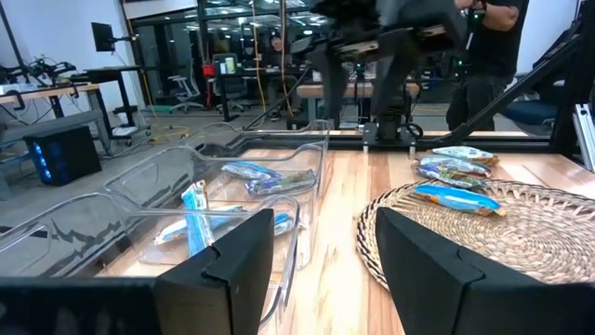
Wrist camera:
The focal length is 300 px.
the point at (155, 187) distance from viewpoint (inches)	18
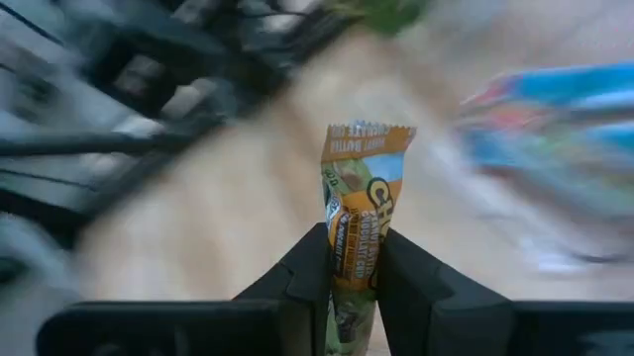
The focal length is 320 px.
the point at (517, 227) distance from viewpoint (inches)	10
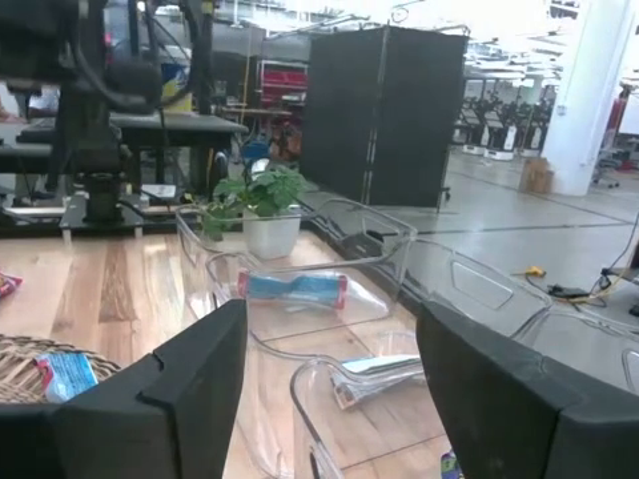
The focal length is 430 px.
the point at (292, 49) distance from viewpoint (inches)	158
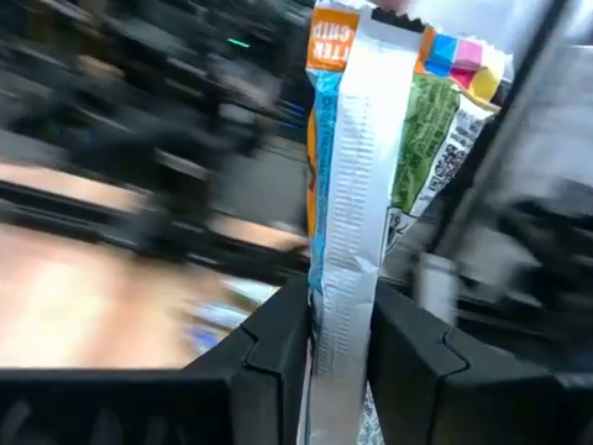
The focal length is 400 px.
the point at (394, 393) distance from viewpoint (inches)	3
